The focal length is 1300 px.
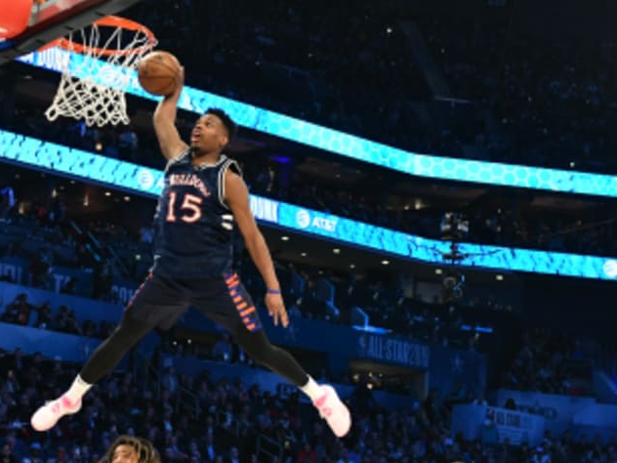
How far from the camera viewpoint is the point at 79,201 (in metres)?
42.4

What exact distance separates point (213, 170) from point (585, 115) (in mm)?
41778

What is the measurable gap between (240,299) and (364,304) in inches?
1284

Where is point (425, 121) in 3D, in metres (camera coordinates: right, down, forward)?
(4.11, -3.87, 45.92)

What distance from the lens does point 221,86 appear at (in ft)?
129

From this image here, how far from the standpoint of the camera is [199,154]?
7.20m

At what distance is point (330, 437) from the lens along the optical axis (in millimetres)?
30631

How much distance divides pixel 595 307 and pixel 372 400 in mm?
17307

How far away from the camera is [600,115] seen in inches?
1866

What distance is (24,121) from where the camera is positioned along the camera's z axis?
1440 inches

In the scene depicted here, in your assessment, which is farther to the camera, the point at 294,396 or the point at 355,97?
the point at 355,97

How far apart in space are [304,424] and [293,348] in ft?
22.5

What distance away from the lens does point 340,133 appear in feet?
139

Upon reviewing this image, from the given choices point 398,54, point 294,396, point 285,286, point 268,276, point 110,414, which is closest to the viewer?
point 268,276

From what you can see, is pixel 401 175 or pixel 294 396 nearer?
pixel 294 396

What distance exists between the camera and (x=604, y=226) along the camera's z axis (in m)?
47.7

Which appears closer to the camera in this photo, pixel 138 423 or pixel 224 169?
pixel 224 169

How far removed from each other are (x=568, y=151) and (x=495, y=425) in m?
12.5

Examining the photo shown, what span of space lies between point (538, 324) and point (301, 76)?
13308mm

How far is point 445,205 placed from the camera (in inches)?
1905

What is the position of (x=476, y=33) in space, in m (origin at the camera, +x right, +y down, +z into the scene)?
(6.37, -7.48, 49.33)

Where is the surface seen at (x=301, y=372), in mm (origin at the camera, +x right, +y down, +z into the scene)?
(-41, 787, 7221)

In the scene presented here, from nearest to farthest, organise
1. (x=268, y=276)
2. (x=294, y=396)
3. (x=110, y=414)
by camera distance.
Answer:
1. (x=268, y=276)
2. (x=110, y=414)
3. (x=294, y=396)
